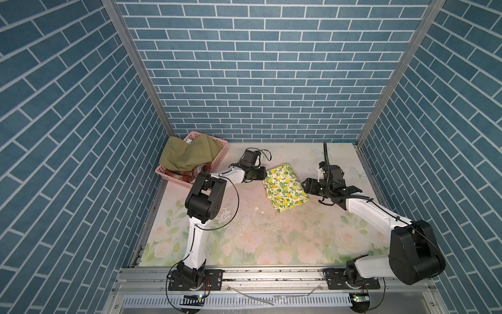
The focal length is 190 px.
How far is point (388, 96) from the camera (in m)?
1.005
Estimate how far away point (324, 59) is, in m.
0.881
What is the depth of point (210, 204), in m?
0.570
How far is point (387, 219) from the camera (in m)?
0.495
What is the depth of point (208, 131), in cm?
120.3
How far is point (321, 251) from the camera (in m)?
0.827
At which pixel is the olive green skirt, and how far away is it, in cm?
(176, 154), 108.8 cm
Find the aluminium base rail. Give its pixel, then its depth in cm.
(278, 290), 73.5 cm
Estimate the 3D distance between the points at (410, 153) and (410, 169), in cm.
7.1
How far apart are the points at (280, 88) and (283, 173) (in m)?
0.446
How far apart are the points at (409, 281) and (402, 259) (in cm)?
4.9
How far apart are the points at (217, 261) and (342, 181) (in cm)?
59.5
